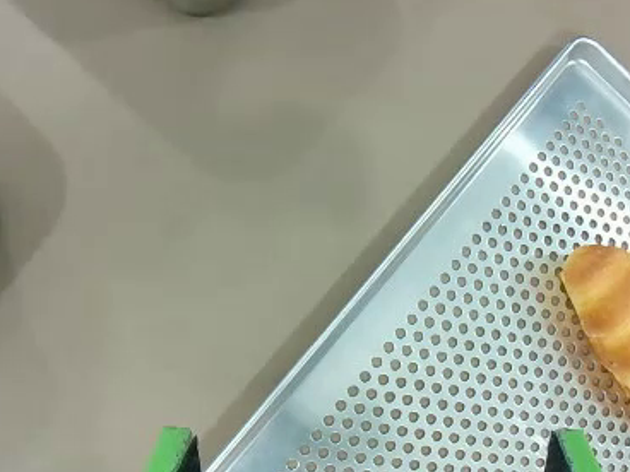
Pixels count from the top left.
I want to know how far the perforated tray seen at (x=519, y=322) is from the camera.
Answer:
The camera is separated from the perforated tray seen at (x=519, y=322) by 27.4 cm.
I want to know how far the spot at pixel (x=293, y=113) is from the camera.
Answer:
The camera is separated from the spot at pixel (x=293, y=113) by 28.0 cm.
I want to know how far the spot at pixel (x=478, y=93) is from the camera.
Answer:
The camera is separated from the spot at pixel (x=478, y=93) by 29.2 cm.
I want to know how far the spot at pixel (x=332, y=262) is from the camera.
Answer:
The camera is separated from the spot at pixel (x=332, y=262) by 27.0 cm.
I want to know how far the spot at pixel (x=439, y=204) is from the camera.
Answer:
The camera is separated from the spot at pixel (x=439, y=204) by 26.6 cm.
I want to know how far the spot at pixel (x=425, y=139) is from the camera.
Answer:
The camera is separated from the spot at pixel (x=425, y=139) by 28.4 cm.
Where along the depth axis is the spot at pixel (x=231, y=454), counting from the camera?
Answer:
The camera is separated from the spot at pixel (x=231, y=454) by 25.1 cm.
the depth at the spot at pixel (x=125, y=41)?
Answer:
The depth at the spot at pixel (x=125, y=41) is 27.8 cm.
